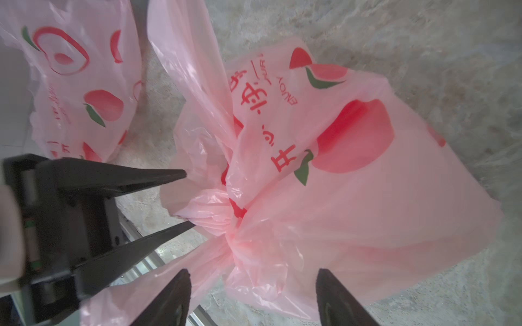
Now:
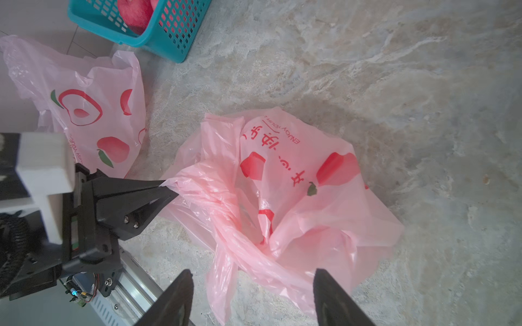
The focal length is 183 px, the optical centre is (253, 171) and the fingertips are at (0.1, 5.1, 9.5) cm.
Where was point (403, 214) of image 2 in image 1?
[491, 197]
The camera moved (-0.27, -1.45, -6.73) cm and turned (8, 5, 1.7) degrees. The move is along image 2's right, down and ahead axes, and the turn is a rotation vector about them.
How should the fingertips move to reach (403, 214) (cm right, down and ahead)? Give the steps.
In image 1: (491, 197)
Lens distortion: small
Without the rotation = (491, 197) rotated by (-8, -5, -1.7) degrees = (458, 213)
Parallax in x = 458 − 403 = 55 px
Pixels from centre = 458 − 253 = 205 px
Depth = (focal length × move right − pixels from centre × move ahead) / parallax = (183 × (-0.27) − 205 × (-6.73)) / 55 = (-49.41 − (-1379.65)) / 55 = 1330.24 / 55 = 24.2 cm
Right of the camera ≈ 19.9 cm
Down from the camera ≈ 5.3 cm
Offset = (right, down, depth) − fingertips = (19.9, 5.3, 24.2) − (0.1, 5.1, 9.5) = (19.8, 0.2, 14.7) cm
Between the fingers? no
